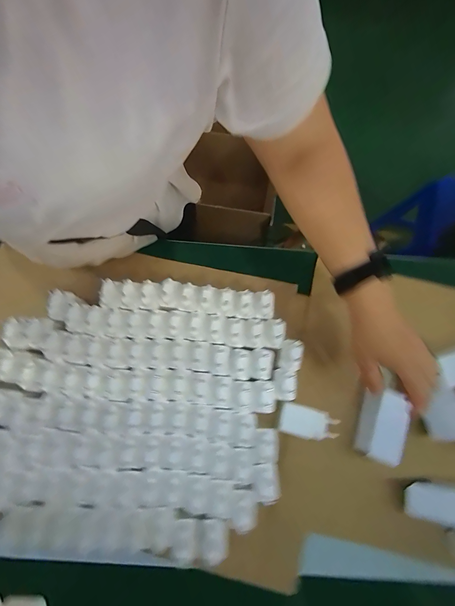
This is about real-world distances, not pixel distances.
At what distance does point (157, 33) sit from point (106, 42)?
1.03 inches

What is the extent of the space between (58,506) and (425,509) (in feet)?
1.438

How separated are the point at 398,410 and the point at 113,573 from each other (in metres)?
0.609

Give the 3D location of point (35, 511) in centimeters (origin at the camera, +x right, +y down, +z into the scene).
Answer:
(-21.5, 23.4, 31.3)

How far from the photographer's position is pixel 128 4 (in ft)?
0.424

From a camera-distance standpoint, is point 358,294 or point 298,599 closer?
point 358,294

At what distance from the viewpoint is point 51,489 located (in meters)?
0.316

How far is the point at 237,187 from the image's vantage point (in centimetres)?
119.2

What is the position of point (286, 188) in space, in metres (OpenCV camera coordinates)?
(0.068, -0.132, 0.320)

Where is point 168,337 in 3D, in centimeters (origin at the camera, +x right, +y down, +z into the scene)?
(-8.1, 4.7, 38.4)

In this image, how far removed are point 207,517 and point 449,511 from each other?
0.297 m

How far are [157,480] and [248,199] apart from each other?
3.605ft

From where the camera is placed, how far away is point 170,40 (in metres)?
0.147

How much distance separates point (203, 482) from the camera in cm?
33.5

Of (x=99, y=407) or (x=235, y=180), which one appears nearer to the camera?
(x=99, y=407)

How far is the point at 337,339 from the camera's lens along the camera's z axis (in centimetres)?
42.3

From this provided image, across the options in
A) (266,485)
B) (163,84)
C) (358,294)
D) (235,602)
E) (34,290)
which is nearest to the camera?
(163,84)

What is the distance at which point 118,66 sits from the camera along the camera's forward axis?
0.147 m

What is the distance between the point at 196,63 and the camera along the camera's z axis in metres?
0.163

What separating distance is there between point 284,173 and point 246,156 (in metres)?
0.926

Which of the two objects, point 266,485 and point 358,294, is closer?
point 358,294

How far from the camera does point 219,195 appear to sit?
4.041ft

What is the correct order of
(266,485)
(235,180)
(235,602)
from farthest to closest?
(235,180) > (235,602) > (266,485)
